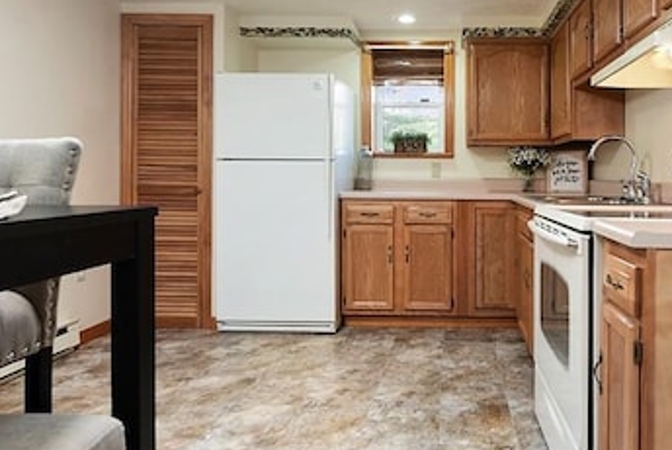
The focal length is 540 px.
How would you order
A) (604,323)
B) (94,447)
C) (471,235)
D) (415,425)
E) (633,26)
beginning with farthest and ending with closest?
(471,235) → (415,425) → (633,26) → (604,323) → (94,447)

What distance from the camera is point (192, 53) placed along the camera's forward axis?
12.6 ft

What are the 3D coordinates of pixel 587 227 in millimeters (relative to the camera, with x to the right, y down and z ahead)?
(744, 8, 1504)

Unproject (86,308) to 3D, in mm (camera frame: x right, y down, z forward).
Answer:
(-1506, 490, 3692)

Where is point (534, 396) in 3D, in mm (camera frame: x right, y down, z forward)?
(930, 786, 2471)

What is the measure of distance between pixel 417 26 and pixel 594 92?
1.60m

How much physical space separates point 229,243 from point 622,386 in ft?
9.45

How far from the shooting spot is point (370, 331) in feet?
12.3

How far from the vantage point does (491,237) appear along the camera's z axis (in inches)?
141

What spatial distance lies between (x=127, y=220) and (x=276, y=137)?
253cm

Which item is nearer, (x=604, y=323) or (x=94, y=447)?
(x=94, y=447)

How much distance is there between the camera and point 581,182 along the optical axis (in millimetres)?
3596

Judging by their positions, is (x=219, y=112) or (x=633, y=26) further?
(x=219, y=112)

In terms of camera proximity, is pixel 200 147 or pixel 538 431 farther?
pixel 200 147

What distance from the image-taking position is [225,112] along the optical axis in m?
3.69

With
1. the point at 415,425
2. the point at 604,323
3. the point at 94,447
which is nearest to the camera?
the point at 94,447

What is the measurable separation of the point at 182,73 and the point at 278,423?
2523 millimetres

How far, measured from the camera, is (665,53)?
174 cm

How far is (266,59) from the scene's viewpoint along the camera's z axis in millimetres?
4392

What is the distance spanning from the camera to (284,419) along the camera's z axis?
7.97 ft

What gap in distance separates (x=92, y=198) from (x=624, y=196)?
3206 mm

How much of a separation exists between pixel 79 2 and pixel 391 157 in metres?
2.33

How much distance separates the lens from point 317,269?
3685 millimetres
